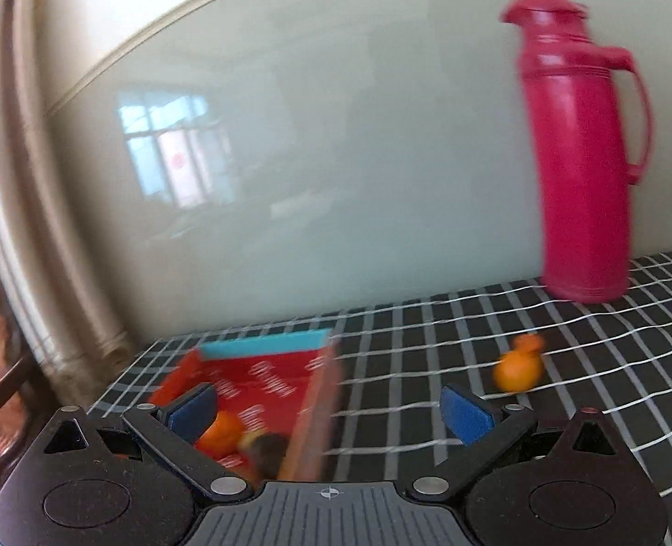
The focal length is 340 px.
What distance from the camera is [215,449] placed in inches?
10.34

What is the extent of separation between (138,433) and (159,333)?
2.047ft

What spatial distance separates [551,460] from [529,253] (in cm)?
45.1

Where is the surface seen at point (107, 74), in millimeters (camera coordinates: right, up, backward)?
(-409, 376, -450)

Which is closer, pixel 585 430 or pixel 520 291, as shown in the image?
pixel 585 430

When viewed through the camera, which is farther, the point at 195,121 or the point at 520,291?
the point at 195,121

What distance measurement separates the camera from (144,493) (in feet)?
0.159

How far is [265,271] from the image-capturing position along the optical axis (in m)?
0.526

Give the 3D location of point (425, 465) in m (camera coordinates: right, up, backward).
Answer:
(0.068, -0.142, -0.224)

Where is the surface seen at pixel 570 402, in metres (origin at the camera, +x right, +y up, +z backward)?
(0.199, -0.104, -0.228)

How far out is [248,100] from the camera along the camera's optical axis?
0.441 meters

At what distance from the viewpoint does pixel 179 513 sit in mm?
45

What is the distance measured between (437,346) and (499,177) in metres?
0.244

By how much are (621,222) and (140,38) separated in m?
0.760

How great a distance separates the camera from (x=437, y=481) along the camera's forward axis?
0.059 meters

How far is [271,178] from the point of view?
18.73 inches

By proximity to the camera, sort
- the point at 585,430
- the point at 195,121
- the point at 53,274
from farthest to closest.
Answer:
the point at 53,274
the point at 195,121
the point at 585,430

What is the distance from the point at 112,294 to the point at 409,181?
1.969 ft

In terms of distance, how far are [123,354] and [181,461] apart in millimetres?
669

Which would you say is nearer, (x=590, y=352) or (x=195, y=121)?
(x=590, y=352)

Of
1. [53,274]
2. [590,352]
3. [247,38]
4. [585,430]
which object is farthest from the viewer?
[53,274]

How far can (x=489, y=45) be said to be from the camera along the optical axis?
0.354 meters

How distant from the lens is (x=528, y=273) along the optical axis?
450 mm
